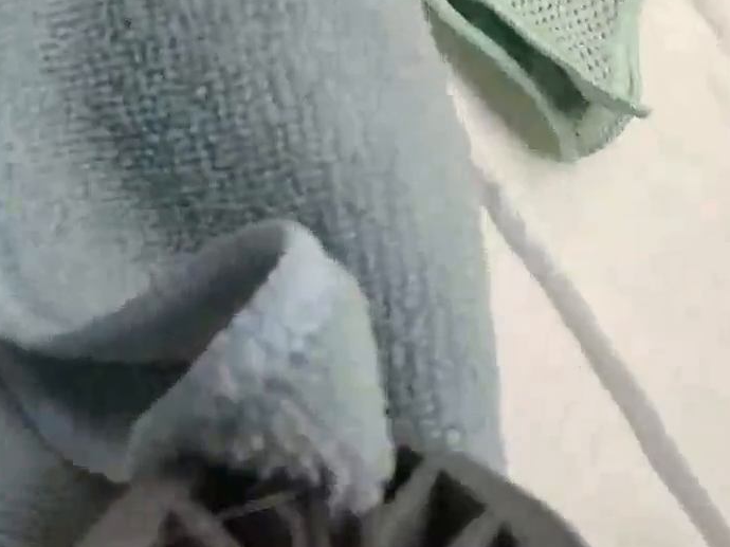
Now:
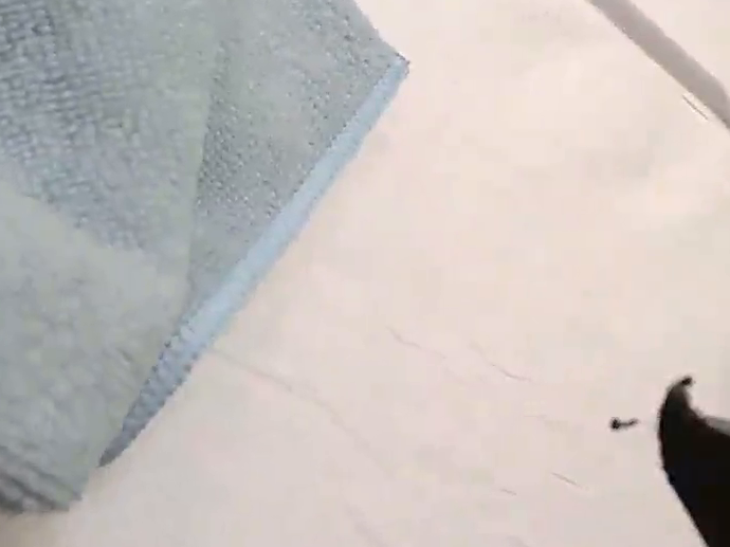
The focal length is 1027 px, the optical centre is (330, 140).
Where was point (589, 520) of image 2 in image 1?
out of view
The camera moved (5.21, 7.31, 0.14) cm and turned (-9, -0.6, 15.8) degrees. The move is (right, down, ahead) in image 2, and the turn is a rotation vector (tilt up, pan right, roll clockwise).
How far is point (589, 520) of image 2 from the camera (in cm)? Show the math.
Match in image 1: out of view, so can't triangulate
Depth by eye ~ 25.7 cm
